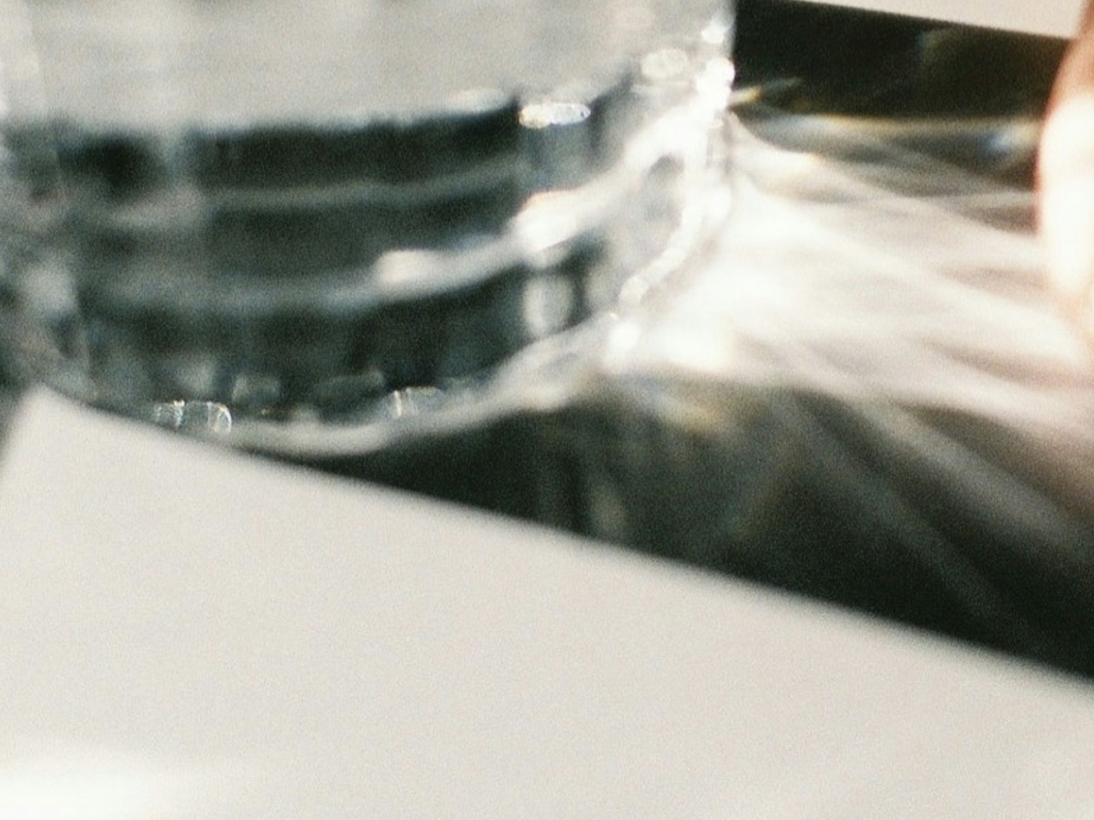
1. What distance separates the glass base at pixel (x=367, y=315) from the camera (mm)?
around 298 mm
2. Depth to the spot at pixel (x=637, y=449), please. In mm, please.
around 299 mm
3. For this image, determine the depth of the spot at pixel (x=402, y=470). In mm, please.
around 296 mm
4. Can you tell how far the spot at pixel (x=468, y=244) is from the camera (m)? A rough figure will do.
around 0.30 m
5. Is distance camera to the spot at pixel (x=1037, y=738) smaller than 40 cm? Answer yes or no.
yes
